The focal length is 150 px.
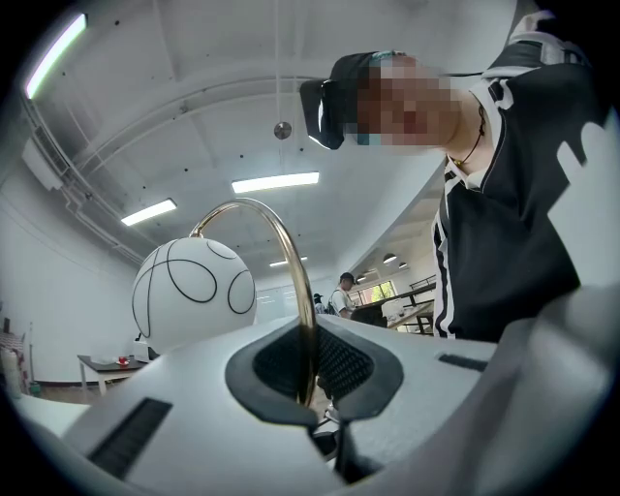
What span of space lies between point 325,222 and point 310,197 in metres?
1.319

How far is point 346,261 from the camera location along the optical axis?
15.908 ft

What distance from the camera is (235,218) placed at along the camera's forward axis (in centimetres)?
342.1

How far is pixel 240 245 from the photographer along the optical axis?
4575mm

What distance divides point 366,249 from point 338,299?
79.25 inches

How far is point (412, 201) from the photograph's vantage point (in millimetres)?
1865

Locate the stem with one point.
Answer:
[290,253]

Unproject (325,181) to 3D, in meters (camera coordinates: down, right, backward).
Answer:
(-1.457, 0.371, -3.095)

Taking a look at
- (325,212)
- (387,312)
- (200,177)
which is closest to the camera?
(387,312)

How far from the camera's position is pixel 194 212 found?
2827 millimetres

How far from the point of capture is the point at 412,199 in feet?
6.007

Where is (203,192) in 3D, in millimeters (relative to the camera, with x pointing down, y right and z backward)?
(-1096, -2107, -2470)

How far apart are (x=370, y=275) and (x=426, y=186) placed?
19.814 ft

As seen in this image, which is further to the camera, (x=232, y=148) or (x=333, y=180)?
(x=333, y=180)

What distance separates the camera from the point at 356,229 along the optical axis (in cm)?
398.4

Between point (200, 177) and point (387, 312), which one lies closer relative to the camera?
point (387, 312)

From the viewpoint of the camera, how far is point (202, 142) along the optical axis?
5.449 feet

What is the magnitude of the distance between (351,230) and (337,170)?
6.583 feet
